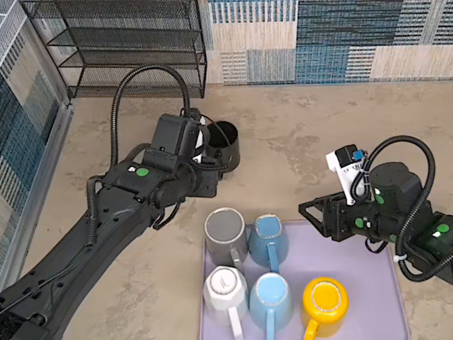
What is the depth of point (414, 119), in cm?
119.1
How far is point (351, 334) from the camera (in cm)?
83.1
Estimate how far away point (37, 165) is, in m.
1.14
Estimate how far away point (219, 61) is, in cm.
120.5
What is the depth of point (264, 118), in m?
1.17
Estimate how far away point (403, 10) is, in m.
1.11
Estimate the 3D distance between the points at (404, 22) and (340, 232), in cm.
64.4
